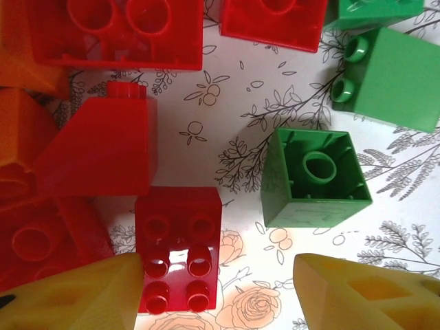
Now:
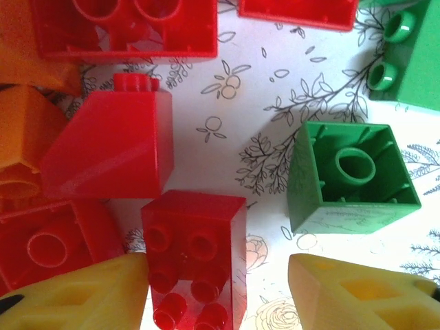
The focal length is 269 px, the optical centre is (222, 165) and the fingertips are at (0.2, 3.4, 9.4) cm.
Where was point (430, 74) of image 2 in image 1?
[381, 91]
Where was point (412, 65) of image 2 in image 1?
[366, 82]
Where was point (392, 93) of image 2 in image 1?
[350, 105]
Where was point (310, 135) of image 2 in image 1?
[281, 140]
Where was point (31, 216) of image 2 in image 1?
[18, 212]
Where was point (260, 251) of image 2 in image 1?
[237, 244]
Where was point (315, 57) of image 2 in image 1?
[287, 71]
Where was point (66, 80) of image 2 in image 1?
[56, 84]
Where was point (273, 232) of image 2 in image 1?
[248, 227]
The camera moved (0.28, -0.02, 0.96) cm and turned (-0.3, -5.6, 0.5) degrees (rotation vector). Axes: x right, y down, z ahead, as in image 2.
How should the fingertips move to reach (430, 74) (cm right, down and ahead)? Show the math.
Match in image 1: (381, 91)
Lens distortion: small
With the camera's turn undone = (381, 91) rotated by (0.3, 5.6, -0.5) degrees = (418, 83)
Shift in x = 418 - 430 = -12 px
Pixels from centre = 418 - 222 = 196 px
Depth = (focal length * move right - pixels from centre * move ahead) / shift = (269 * 0.28 - 196 * 0.96) / (-12) = (75.32 - 188.16) / (-12) = -112.84 / (-12) = 9.4 cm
Right of the camera = (x - centre x) * depth / focal length = (430 - 222) * 9.4 / 269 = 7.3 cm
Down from the camera = (y - centre y) * depth / focal length = (74 - 165) * 9.4 / 269 = -3.2 cm
From the fingertips = (right, down, depth) - fingertips = (7.3, -3.2, 9.4) - (0.2, 3.4, 9.4) = (7.1, -6.6, 0.0) cm
Between the fingers? no
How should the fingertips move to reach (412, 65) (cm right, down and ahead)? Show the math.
Match in image 1: (366, 82)
Lens distortion: small
With the camera's turn undone = (366, 82) rotated by (0.3, 5.6, -0.5) degrees = (401, 74)
Shift in x = 401 - 412 = -11 px
Pixels from centre = 401 - 222 = 179 px
Depth = (focal length * move right - pixels from centre * move ahead) / shift = (269 * 0.28 - 179 * 0.96) / (-11) = (75.32 - 171.84) / (-11) = -96.52 / (-11) = 8.8 cm
Right of the camera = (x - centre x) * depth / focal length = (412 - 222) * 8.8 / 269 = 6.2 cm
Down from the camera = (y - centre y) * depth / focal length = (65 - 165) * 8.8 / 269 = -3.3 cm
From the fingertips = (right, down, depth) - fingertips = (6.2, -3.3, 8.8) - (0.2, 3.4, 9.4) = (6.0, -6.7, -0.6) cm
Between the fingers? no
